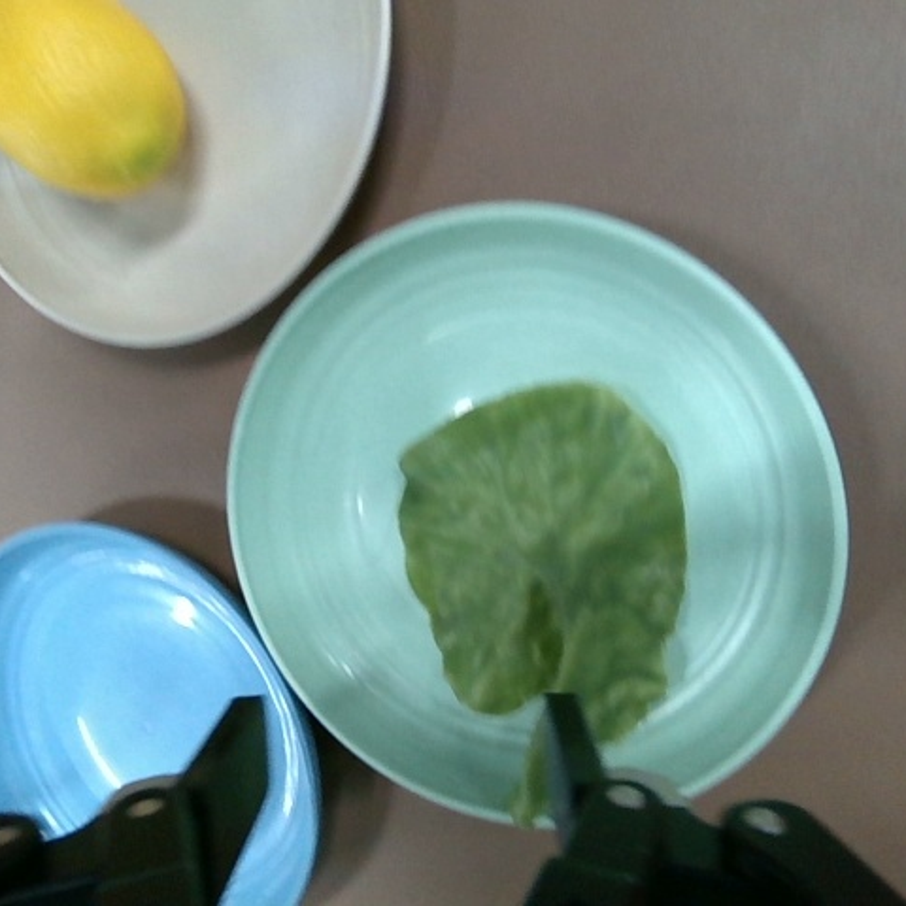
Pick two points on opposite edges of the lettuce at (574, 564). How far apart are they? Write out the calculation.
Physical size ≈ 9.2 cm
Edges: (407, 580), (686, 555)
Size in the image = sqrt((686 - 407)^2 + (580 - 555)^2) = 280 px
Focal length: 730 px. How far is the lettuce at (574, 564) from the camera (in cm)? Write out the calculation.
Depth = focal length * physical size / size in the image = 730 * 9.2 / 280 = 24.0 cm
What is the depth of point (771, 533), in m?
0.213
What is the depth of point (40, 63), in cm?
21.7
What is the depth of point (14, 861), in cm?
10.0
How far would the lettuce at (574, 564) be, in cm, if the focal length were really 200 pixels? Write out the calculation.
Depth = focal length * physical size / size in the image = 200 * 9.2 / 280 = 6.6 cm
